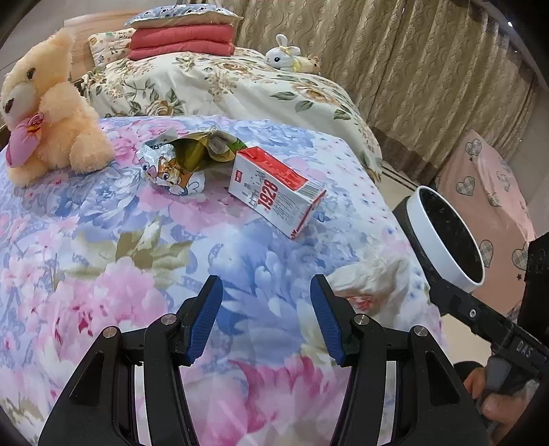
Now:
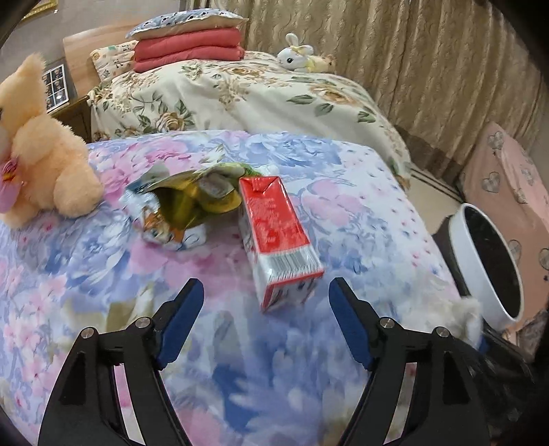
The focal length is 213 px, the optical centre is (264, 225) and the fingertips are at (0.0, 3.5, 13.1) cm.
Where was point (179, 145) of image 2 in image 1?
[178, 124]
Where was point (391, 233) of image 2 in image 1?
[352, 199]
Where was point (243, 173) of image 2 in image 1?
[235, 141]
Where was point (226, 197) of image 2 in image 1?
[224, 154]
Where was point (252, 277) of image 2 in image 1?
[240, 215]
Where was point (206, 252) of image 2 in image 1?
[203, 198]
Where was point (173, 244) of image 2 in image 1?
[178, 188]
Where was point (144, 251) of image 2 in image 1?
[152, 195]
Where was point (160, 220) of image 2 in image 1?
[172, 167]
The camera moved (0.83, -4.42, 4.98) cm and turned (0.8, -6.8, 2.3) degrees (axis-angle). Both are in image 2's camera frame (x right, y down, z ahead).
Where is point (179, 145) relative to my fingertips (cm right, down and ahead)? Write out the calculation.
Same point in image 1: (178, 124)
Lens distortion: too large to triangulate
Depth by eye ≈ 26.5 cm
Right of the camera ≈ -11.8 cm
Down from the camera ≈ -11.1 cm
From the fingertips = (right, down, depth) - fingertips = (-11.8, -11.1, 26.5) - (0.0, 3.5, 13.1) = (-11.8, -14.6, 13.4) cm
Is that point where the fingertips would close? no
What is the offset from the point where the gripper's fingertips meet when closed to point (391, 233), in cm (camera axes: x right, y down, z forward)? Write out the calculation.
Same point in image 1: (352, 199)
Lens distortion: too large to triangulate
Depth by eye ≈ 19.8 cm
Right of the camera ≈ 13.6 cm
Down from the camera ≈ 0.9 cm
From the fingertips = (right, down, depth) - fingertips = (13.6, 0.9, 19.8) - (0.0, 3.5, 13.1) = (13.6, -2.6, 6.7) cm
Is that point where the fingertips would close? no
